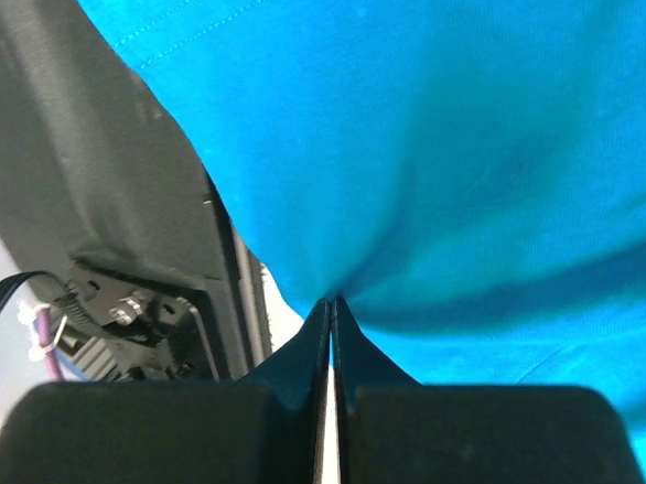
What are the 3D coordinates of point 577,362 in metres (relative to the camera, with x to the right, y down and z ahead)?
(0.086, 0.041, 0.142)

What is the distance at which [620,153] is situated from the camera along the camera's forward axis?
101 mm

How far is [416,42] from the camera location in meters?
0.10

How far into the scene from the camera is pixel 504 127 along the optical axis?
0.11 metres

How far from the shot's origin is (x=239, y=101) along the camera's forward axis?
119mm

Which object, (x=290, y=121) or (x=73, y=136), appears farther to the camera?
(x=73, y=136)

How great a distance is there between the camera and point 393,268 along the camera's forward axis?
0.14m

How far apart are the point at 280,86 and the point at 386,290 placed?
71mm

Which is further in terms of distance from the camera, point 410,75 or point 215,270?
point 215,270

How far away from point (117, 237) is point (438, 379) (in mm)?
138

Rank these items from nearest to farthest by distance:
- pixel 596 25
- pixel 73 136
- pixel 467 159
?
pixel 596 25, pixel 467 159, pixel 73 136

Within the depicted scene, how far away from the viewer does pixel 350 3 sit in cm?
9.7

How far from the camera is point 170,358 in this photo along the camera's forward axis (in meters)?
0.22

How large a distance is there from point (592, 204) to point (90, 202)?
0.558 feet

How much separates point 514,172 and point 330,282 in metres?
0.07

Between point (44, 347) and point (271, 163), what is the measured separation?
9.24 inches

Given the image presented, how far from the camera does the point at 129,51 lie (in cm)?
11.9

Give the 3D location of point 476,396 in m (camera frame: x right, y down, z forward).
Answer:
(0.012, 0.012, 0.033)

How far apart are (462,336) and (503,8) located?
0.10m

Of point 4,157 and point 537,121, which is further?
point 4,157

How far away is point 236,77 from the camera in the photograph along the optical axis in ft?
0.38

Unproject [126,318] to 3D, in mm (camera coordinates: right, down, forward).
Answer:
(-96, 37, 211)

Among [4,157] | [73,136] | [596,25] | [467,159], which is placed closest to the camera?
[596,25]
